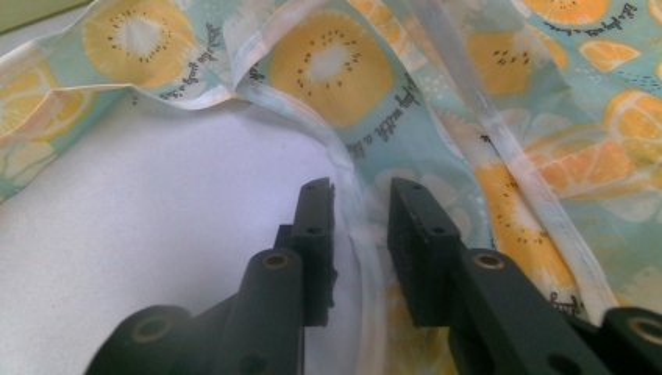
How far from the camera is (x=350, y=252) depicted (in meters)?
0.093

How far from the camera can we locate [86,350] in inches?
3.70

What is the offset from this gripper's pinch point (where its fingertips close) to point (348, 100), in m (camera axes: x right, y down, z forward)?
(-0.002, -0.036, 0.005)

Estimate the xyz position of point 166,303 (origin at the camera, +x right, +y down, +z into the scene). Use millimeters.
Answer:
(-46, 33, 96)

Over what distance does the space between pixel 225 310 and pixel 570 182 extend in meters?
0.100

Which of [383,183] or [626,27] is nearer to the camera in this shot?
[383,183]

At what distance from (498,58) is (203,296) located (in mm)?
122

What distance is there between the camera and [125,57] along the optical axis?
12.7 cm

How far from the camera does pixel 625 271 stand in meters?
0.089

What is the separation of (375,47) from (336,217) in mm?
63

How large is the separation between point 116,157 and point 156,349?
3.92 inches

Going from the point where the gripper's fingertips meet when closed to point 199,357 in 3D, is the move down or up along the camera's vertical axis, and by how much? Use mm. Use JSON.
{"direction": "down", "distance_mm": 20}

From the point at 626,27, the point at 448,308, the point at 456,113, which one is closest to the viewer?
the point at 448,308

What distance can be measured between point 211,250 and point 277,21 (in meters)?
0.084

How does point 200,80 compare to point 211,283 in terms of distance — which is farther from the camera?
point 200,80

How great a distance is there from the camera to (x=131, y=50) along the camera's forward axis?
0.419 ft

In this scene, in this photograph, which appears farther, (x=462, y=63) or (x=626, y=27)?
(x=626, y=27)

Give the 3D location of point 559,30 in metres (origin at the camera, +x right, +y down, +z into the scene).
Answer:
(0.104, -0.071, 0.152)

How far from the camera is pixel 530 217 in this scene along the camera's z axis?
0.096 metres

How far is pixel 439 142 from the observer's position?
0.105 m

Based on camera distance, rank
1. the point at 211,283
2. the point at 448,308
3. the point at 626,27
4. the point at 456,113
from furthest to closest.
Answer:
the point at 626,27 → the point at 456,113 → the point at 211,283 → the point at 448,308

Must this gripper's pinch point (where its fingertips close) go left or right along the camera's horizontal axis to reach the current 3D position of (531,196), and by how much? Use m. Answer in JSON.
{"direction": "right", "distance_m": 0.049}

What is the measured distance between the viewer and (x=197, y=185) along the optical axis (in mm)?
100

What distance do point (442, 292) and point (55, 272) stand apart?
115 mm

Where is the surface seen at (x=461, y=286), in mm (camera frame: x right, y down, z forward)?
(26, 19, 66)

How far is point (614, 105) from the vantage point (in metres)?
0.118

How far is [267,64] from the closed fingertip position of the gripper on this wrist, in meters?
0.062
